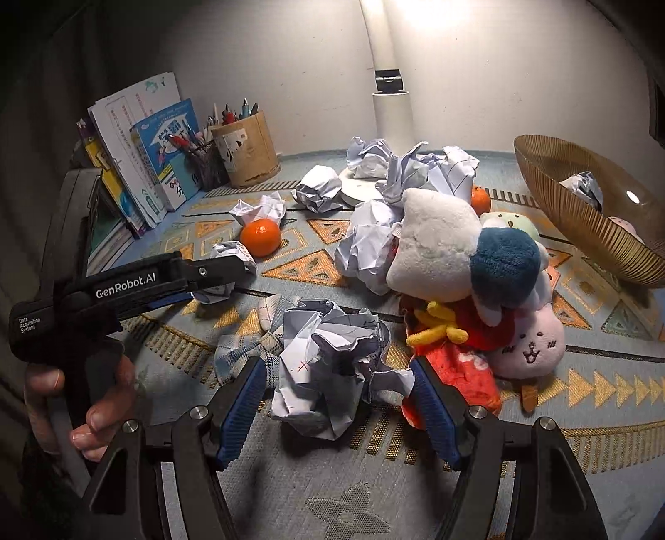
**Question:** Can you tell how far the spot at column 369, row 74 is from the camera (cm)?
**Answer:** ~26.4 centimetres.

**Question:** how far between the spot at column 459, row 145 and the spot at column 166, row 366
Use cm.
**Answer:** ~44.6 centimetres.

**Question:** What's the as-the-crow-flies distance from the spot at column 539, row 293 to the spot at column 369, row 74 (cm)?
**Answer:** ~35.6 centimetres.

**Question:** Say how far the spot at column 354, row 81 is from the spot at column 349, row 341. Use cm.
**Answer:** ~37.8 centimetres.

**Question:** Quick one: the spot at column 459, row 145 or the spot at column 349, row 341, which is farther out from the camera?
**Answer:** The spot at column 459, row 145.

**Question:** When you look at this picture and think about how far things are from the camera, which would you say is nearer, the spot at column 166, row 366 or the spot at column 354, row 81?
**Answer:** The spot at column 166, row 366.

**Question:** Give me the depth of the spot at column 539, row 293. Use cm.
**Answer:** ~11.1 centimetres.

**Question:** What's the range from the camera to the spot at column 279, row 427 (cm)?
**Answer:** ~13.3 centimetres.

